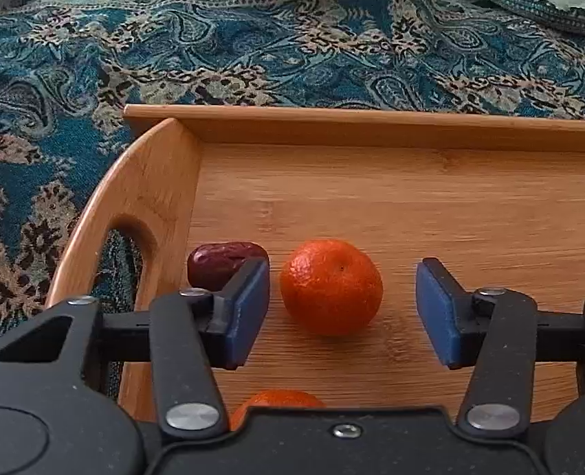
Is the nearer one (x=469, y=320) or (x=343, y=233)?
(x=469, y=320)

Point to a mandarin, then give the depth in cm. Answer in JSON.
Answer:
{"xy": [332, 287], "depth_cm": 17.3}

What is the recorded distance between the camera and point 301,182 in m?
0.246

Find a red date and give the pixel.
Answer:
(218, 265)

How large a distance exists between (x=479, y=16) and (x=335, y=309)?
365mm

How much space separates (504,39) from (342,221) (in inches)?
10.87

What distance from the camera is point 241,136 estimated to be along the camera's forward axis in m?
0.259

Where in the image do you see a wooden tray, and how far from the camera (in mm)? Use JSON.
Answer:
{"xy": [438, 124], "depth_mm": 256}

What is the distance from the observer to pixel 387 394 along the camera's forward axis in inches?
6.83

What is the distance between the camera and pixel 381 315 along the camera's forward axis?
0.644 ft

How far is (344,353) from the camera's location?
185mm

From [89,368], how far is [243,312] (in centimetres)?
3.9

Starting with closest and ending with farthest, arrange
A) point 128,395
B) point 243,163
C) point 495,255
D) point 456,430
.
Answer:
1. point 456,430
2. point 128,395
3. point 495,255
4. point 243,163

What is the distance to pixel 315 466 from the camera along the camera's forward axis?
58mm

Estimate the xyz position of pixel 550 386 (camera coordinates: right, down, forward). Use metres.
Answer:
(0.092, 0.059, 0.167)

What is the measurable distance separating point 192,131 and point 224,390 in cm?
13.8

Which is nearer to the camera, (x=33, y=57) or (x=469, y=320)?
(x=469, y=320)

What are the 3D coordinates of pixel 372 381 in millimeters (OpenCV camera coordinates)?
(27, 52, 177)

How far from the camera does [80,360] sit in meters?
0.079

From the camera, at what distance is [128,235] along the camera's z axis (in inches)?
8.03
